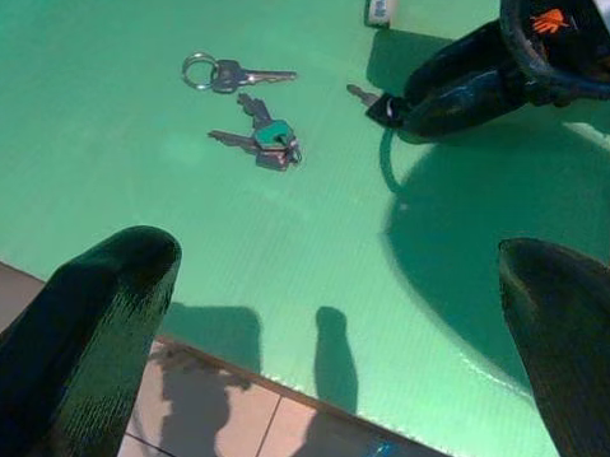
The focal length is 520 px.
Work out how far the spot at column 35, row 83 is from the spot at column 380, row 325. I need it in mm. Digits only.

246

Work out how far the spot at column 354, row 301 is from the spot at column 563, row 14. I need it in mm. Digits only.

153

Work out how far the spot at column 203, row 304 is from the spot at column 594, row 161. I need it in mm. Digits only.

226

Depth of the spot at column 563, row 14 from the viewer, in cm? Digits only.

20.6

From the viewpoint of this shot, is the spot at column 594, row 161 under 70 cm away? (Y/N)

Y

